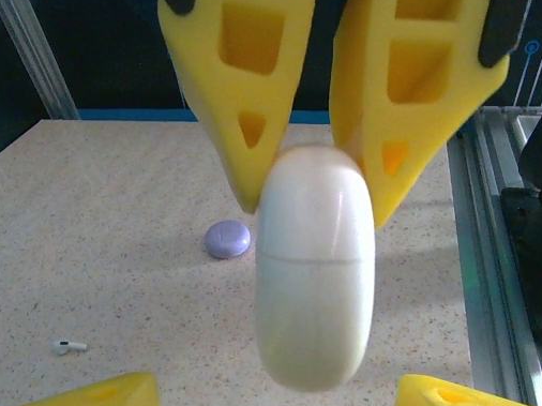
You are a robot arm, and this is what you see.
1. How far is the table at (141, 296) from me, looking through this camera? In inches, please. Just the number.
16.7
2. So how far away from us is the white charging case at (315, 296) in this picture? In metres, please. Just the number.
0.064
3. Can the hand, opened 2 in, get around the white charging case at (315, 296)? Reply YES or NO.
YES
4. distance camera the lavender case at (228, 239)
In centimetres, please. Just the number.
44.4
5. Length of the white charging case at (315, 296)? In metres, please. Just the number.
0.043
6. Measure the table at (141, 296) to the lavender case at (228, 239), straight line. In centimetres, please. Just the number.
10.6
